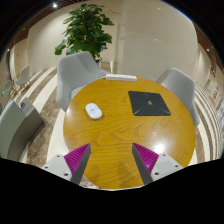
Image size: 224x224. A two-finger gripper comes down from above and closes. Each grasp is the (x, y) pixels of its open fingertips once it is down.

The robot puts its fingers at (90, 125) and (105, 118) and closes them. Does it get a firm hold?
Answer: No

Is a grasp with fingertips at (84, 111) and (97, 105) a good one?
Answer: Yes

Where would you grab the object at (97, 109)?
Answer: [[84, 114], [99, 107]]

